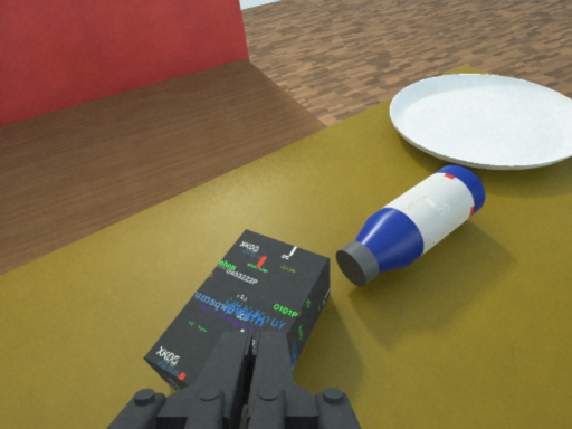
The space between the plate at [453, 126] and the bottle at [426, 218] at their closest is 0.039 m.
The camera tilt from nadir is 45 degrees.
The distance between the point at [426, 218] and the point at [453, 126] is 0.195 m.
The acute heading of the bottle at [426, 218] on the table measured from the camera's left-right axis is 36 degrees.
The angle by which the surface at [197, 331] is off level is 0 degrees.
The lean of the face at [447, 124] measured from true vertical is 90 degrees.
